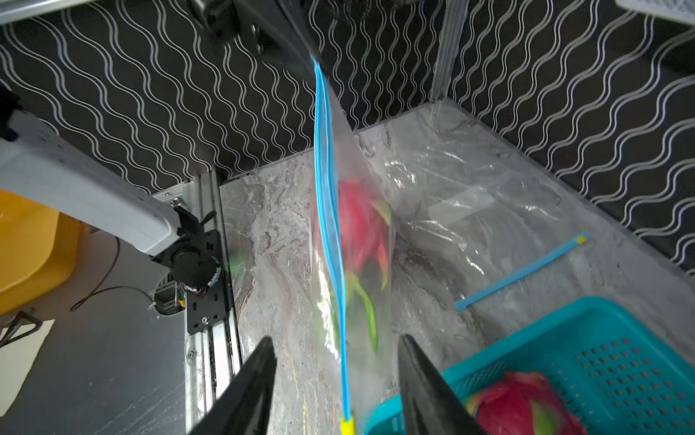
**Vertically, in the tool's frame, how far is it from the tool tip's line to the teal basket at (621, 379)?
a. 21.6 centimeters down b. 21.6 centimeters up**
a

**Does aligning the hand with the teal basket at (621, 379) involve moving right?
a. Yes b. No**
a

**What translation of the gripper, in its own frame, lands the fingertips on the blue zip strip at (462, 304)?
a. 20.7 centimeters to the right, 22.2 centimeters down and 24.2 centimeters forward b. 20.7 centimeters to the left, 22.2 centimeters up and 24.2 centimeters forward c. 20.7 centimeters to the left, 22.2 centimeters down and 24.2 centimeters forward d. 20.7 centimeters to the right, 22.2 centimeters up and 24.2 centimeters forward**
a

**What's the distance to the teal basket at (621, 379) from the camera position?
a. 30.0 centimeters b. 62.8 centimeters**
a

